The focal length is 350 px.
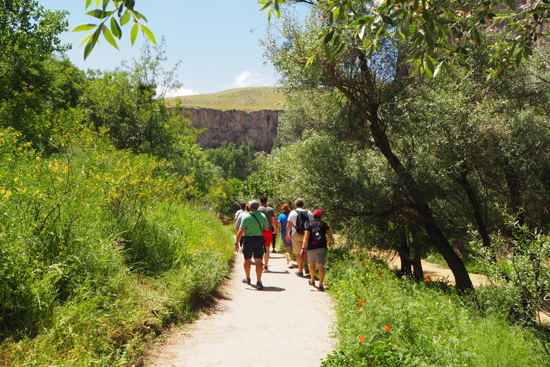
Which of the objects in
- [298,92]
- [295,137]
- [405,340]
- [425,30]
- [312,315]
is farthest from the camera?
[295,137]

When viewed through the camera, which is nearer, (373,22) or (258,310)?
(373,22)

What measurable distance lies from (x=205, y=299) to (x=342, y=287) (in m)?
2.50

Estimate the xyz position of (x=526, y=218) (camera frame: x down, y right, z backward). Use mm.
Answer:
(841, 6080, -8555)

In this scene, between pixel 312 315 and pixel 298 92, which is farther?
pixel 298 92

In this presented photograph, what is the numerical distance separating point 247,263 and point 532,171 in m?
7.30

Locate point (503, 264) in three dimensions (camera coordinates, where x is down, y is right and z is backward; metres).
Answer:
(1.64, 4.61, -7.11)

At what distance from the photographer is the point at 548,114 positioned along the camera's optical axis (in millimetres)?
10047

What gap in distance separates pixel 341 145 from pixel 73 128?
9.05 meters

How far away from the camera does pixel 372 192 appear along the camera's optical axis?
9.73m

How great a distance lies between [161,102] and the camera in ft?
60.1

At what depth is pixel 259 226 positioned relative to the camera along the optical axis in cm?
760

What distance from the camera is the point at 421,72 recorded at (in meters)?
3.45

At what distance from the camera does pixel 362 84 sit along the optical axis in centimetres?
983

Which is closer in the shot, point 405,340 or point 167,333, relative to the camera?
point 405,340

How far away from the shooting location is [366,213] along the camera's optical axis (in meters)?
10.1

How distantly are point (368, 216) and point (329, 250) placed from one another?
6.83 ft

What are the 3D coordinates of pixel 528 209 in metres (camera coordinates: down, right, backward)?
(0.63, 6.17, -8.58)

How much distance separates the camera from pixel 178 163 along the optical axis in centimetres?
2058

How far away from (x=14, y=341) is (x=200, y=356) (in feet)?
6.00

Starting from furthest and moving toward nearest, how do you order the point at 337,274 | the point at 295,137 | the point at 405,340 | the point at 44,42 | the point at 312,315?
1. the point at 295,137
2. the point at 44,42
3. the point at 337,274
4. the point at 312,315
5. the point at 405,340

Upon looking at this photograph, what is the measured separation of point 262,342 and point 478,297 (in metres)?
3.58

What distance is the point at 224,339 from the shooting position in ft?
15.3
